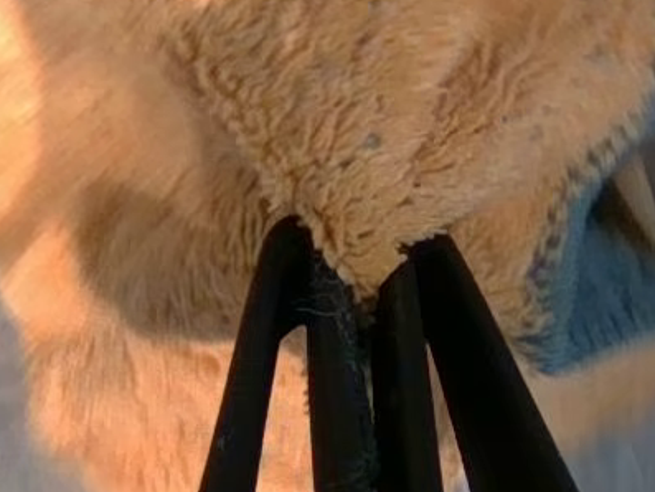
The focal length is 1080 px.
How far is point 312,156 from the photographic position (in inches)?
5.65

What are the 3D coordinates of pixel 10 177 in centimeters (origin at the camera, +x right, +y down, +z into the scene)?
(-5.5, -1.2, 18.5)

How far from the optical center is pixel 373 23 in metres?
0.14

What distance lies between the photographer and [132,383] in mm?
196

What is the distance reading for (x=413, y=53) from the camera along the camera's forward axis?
146 mm

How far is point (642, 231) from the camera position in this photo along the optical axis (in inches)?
7.96

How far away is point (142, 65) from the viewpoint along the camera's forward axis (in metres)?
0.16

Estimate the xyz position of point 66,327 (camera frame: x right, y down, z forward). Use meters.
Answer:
(-0.049, 0.015, 0.197)

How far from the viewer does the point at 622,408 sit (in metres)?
0.23

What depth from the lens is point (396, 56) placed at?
0.14m

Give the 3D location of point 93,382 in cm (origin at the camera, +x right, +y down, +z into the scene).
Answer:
(-4.4, 2.6, 20.0)

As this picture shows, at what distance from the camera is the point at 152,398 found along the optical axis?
0.20 metres
